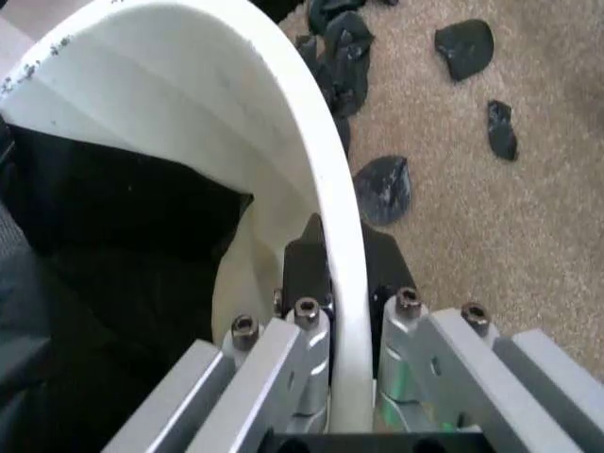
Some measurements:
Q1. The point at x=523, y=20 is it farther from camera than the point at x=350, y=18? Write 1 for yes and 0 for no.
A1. 0

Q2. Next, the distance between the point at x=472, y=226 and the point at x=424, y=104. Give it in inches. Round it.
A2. My estimate is 5 inches.

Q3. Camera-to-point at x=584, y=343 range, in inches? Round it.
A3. About 11 inches from the camera.

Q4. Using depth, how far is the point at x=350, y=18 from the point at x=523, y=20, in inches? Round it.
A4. It comes to 8 inches.

